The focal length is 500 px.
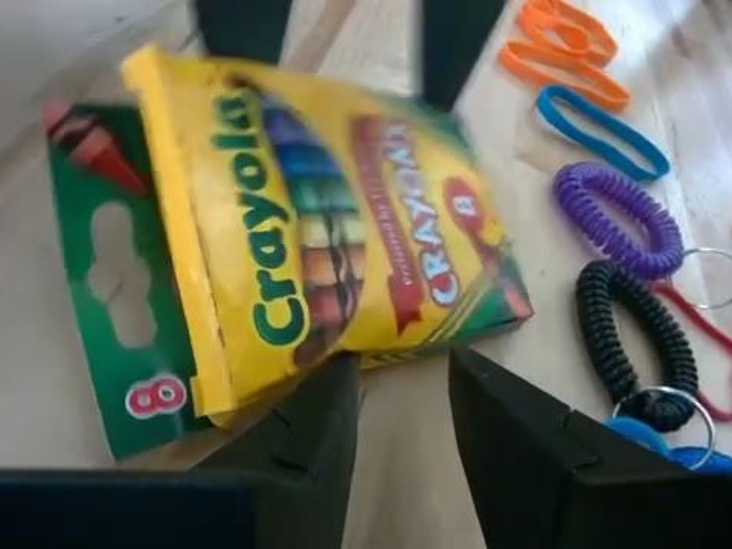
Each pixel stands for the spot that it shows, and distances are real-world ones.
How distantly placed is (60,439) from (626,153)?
0.254m

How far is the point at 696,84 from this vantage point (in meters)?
0.332

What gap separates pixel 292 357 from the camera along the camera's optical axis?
97 millimetres

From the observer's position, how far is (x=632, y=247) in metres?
0.184

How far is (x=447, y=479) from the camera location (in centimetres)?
11.7

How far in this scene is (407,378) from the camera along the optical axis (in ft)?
0.422

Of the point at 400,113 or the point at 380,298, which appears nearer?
the point at 380,298

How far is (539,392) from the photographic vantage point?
81 mm

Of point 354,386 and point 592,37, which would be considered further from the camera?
point 592,37

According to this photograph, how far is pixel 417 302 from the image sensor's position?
0.113 m

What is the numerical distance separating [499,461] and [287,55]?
0.169m

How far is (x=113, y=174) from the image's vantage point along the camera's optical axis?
109 millimetres

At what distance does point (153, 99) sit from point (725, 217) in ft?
0.851

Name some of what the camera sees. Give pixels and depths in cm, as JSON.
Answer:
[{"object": "box", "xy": [327, 261], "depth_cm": 10.5}]

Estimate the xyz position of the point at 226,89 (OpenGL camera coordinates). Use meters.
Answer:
(-0.030, 0.039, -0.105)

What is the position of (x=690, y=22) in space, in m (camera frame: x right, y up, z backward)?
(0.267, 0.208, -0.407)

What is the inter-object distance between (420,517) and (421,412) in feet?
0.081

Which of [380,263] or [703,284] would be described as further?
[703,284]
